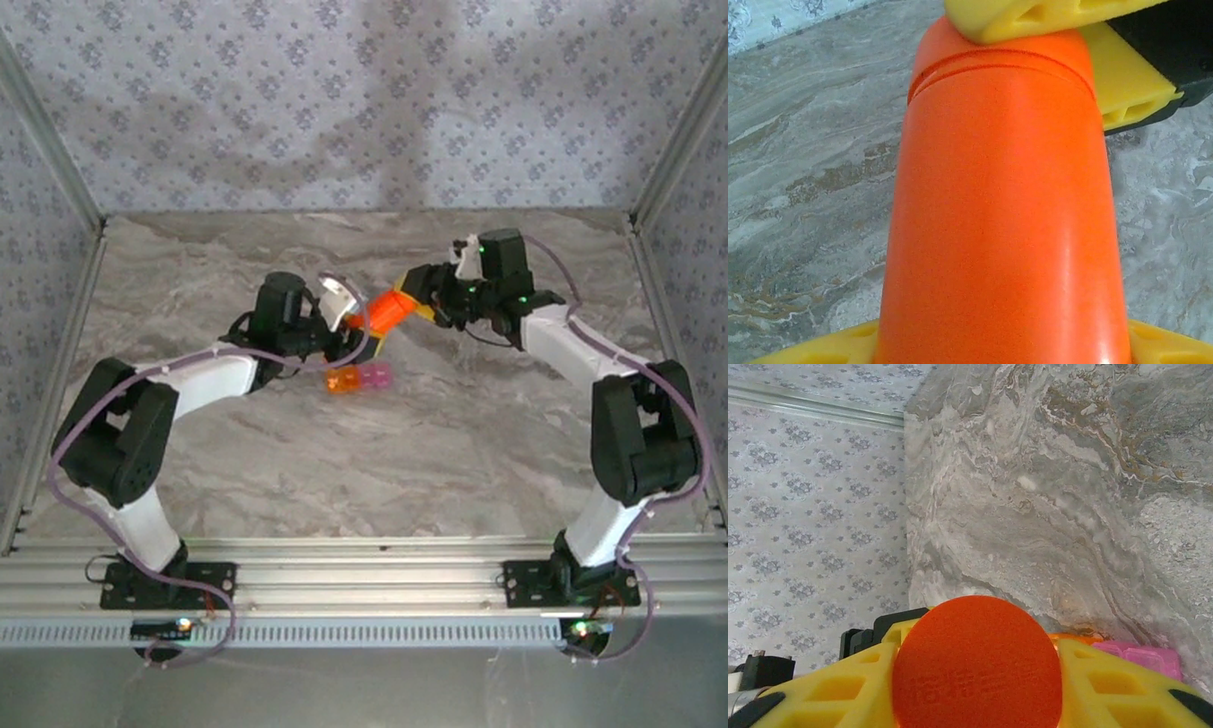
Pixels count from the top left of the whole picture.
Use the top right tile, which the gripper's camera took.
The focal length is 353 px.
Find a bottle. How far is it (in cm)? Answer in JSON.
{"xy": [1003, 240], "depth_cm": 6.0}
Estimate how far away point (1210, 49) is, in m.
0.120
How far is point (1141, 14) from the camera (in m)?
0.124
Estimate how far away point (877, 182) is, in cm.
29.7
